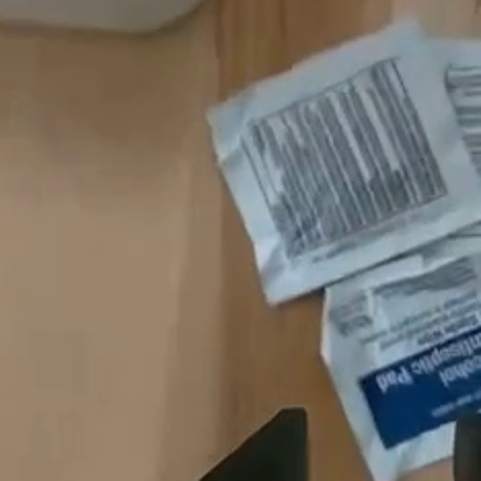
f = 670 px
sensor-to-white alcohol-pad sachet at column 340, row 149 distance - 0.156 meters.
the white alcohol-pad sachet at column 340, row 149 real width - 0.055 meters.
